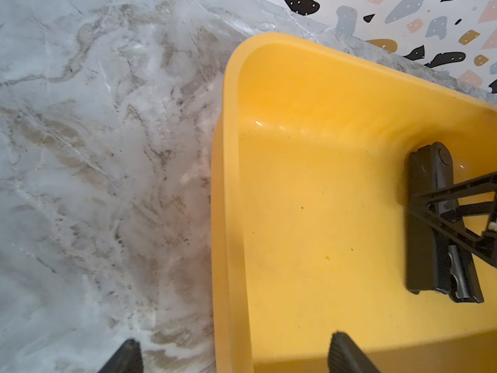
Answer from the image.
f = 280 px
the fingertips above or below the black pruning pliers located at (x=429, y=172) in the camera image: below
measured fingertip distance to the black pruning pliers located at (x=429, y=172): 25 centimeters
